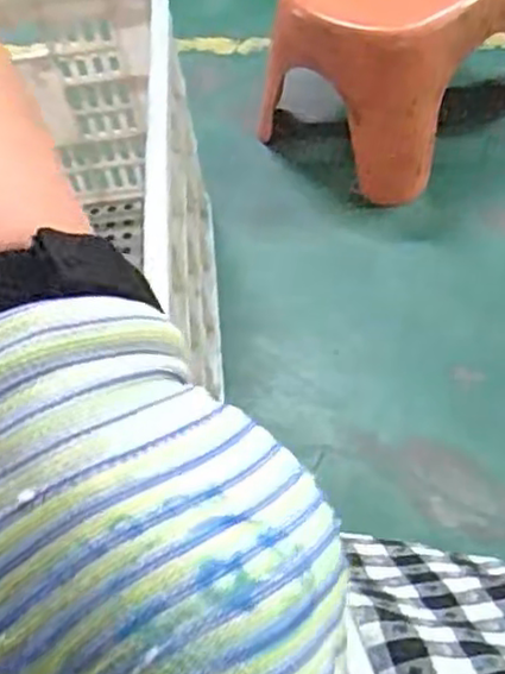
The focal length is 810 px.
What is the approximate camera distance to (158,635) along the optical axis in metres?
0.153

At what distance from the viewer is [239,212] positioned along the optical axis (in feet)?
2.914

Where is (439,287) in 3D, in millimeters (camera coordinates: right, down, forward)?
(187, -51, 805)

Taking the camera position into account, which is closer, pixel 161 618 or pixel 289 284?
pixel 161 618

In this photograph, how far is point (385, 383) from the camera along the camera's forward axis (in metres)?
0.748

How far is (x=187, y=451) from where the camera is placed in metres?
0.184

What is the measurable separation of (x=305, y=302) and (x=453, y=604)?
1.734 feet

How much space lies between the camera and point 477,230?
2.748ft

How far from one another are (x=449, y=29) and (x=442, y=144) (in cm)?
17.8

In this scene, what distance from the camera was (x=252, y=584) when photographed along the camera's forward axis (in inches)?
6.38

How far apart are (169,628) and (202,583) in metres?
0.010

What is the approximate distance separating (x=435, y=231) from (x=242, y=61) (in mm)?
380

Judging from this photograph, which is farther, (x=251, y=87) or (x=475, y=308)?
(x=251, y=87)

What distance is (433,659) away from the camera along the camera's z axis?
0.841 feet

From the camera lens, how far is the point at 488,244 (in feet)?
2.711

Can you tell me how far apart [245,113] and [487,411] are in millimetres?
500

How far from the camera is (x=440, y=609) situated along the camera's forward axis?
11.29 inches

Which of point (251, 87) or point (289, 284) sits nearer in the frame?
point (289, 284)

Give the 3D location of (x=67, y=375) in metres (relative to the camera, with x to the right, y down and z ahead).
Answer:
(-0.042, 0.008, 0.187)

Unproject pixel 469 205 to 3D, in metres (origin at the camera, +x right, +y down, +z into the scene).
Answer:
(0.235, -0.143, 0.858)

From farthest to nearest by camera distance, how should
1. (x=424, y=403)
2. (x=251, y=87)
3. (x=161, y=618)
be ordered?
1. (x=251, y=87)
2. (x=424, y=403)
3. (x=161, y=618)

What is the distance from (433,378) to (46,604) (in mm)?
623

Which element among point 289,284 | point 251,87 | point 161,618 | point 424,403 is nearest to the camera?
point 161,618
